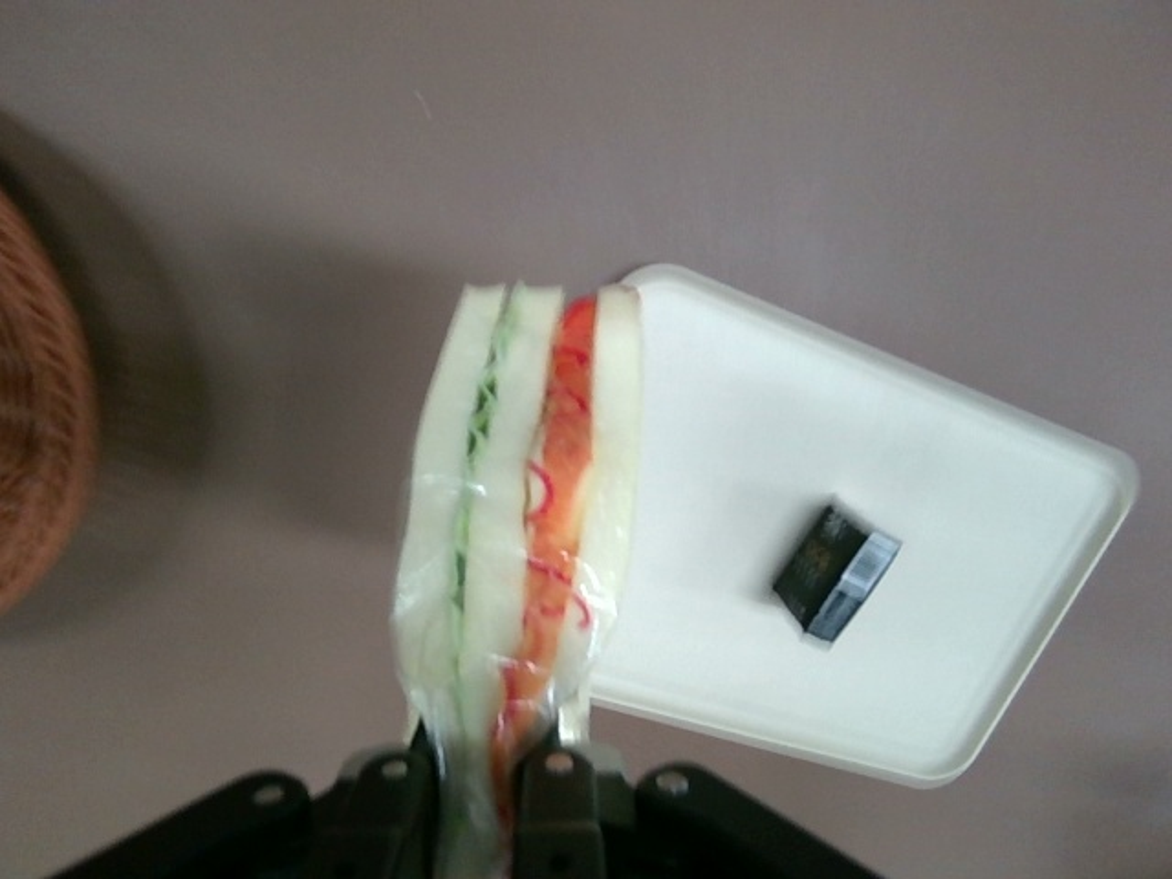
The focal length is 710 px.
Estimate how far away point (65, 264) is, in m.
0.354
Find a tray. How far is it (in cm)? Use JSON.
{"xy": [731, 440], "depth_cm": 43.2}
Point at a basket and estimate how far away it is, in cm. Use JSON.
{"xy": [35, 405], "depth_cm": 34.8}
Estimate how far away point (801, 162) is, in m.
0.390
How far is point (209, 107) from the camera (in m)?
0.343
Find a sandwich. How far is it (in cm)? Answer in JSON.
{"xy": [524, 531], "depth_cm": 13.3}
